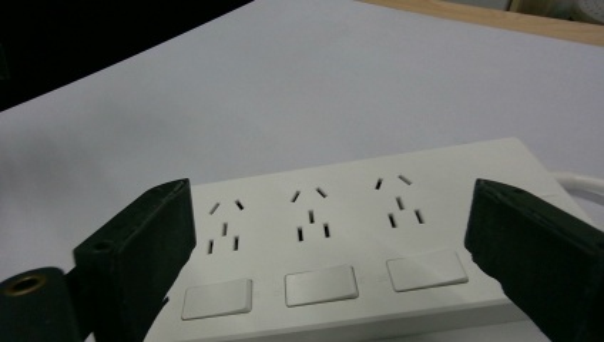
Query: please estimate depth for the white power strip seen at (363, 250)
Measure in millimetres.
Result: 136 mm
